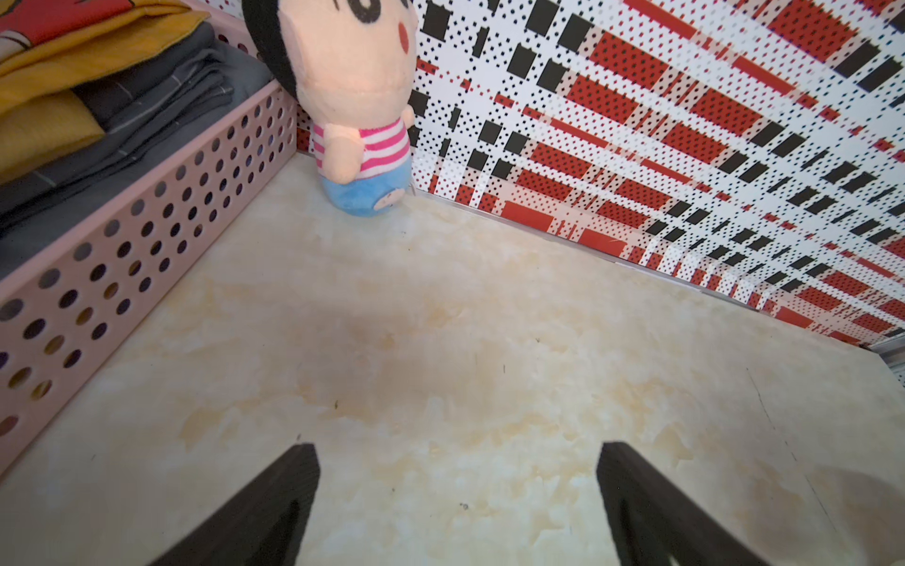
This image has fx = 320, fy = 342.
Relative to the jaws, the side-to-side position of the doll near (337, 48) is 2.7 inches left.
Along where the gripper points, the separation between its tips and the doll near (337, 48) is 6.2 inches.
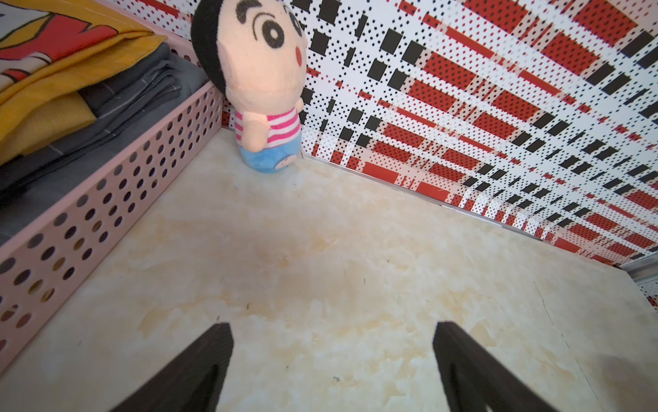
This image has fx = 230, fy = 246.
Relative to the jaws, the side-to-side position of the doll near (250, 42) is 2.6 inches left.
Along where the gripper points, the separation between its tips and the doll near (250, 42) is 6.6 inches.
